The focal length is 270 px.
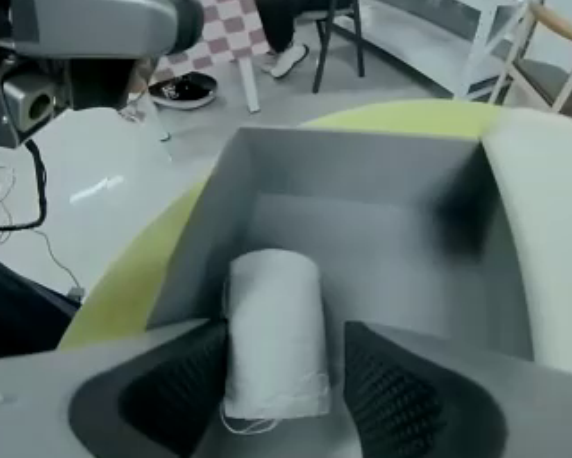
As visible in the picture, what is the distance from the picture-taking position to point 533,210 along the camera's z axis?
0.248 feet

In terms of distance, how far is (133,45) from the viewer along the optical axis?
7.9 centimetres

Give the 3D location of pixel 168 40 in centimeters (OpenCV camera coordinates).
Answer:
(-4.4, -6.9, 8.1)

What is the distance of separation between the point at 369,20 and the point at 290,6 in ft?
2.813

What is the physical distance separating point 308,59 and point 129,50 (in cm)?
182.9

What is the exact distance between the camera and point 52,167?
135.1 centimetres

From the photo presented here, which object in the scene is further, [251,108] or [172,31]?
[251,108]

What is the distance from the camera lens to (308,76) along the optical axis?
1473 millimetres

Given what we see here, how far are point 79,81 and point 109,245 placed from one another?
116.4cm

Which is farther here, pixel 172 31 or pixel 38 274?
pixel 38 274

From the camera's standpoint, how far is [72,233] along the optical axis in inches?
43.92

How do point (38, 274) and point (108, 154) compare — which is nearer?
point (38, 274)

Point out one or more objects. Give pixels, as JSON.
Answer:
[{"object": "box", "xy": [335, 206]}, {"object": "white thread spool", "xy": [276, 312]}]

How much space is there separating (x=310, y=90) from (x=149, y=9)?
1519 millimetres

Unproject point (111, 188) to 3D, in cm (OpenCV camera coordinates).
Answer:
(-88.4, -18.4, 121.8)

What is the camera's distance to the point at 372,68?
4.798 ft

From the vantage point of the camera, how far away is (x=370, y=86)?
1378mm

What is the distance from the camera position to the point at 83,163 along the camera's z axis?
1.327 metres
